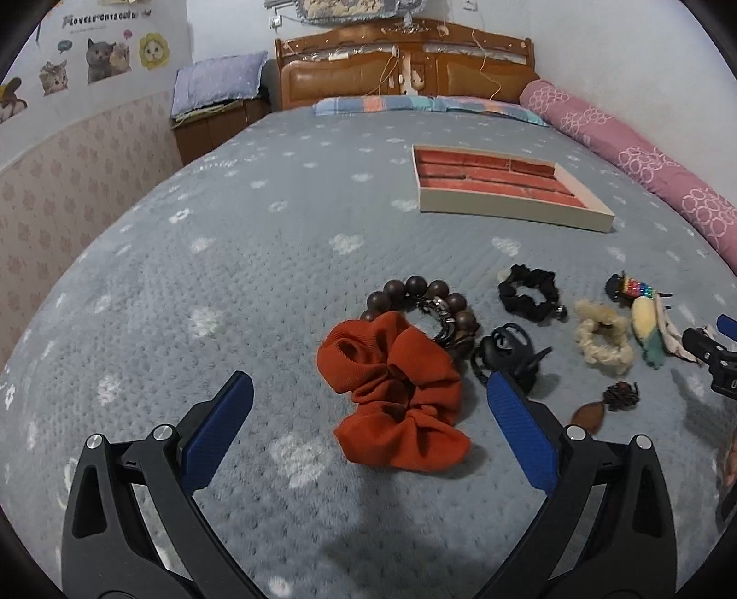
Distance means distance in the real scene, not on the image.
pixel (384, 349) → pixel (474, 174) length: 44.1 cm.
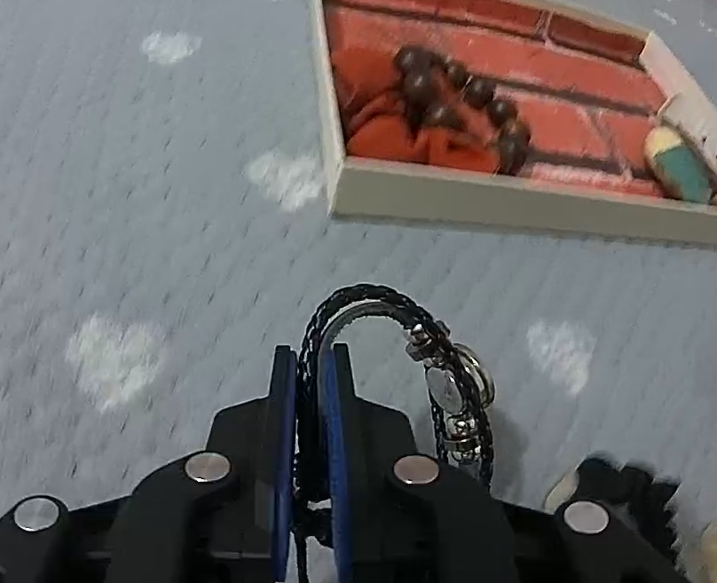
pixel (82, 66) → pixel (665, 36) length: 61.6 cm.
